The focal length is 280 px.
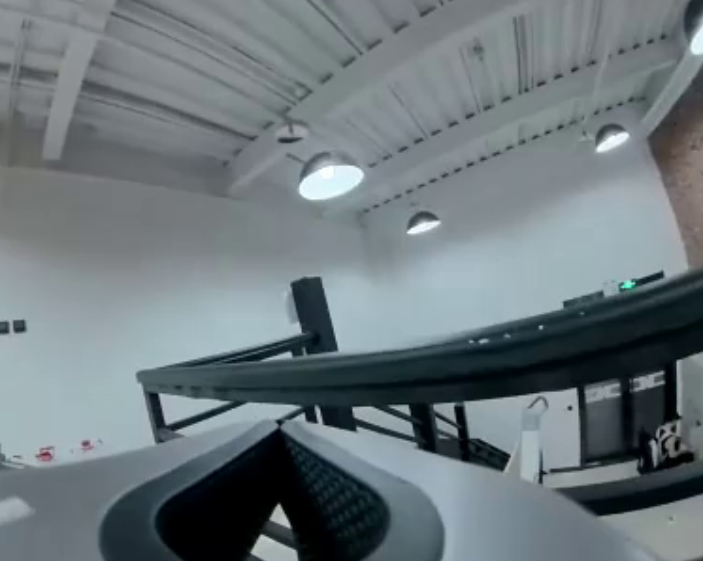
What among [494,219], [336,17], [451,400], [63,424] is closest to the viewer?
[451,400]

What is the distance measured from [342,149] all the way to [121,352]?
333.4 centimetres

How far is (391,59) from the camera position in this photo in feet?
6.372

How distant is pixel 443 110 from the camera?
10.483 ft

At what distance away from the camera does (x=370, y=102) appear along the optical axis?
9.019 feet

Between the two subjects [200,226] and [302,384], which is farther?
[200,226]

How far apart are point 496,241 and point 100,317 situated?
5718mm

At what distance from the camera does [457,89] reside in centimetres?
285.2

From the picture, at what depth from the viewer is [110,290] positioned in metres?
1.734

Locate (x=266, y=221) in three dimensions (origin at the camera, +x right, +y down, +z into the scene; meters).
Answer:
(-1.073, -0.775, 3.498)

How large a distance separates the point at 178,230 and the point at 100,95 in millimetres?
1390

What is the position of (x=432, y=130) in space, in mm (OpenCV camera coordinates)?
(1143, -1980, 3619)

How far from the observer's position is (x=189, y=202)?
8.354ft

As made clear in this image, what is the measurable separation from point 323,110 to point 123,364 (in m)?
2.712

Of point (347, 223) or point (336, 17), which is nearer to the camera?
point (336, 17)

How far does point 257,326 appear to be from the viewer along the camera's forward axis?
2969mm

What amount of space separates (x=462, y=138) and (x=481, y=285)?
2669mm

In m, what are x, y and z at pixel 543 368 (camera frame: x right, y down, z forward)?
(0.205, 0.090, 0.279)

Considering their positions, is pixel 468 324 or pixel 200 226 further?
pixel 468 324

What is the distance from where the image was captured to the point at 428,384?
0.343m

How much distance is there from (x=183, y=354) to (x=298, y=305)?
4.173ft

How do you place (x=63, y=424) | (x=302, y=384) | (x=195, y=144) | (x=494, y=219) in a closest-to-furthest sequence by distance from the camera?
(x=302, y=384) < (x=63, y=424) < (x=195, y=144) < (x=494, y=219)

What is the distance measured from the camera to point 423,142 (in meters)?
3.796
